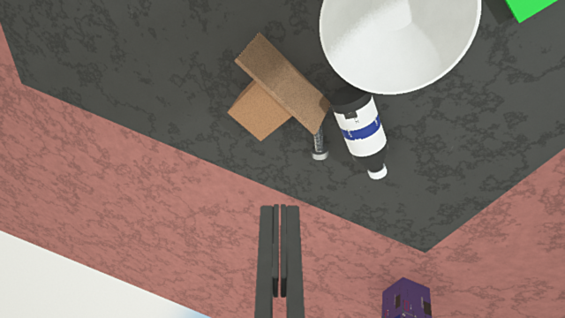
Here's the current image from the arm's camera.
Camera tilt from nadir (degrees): 44
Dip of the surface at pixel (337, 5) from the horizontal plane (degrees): 57
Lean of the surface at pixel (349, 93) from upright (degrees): 0
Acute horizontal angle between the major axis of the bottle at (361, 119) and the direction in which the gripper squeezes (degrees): 64
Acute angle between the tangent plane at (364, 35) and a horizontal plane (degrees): 48
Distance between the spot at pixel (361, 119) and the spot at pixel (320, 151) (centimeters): 12.4
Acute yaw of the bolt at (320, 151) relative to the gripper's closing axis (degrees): 81
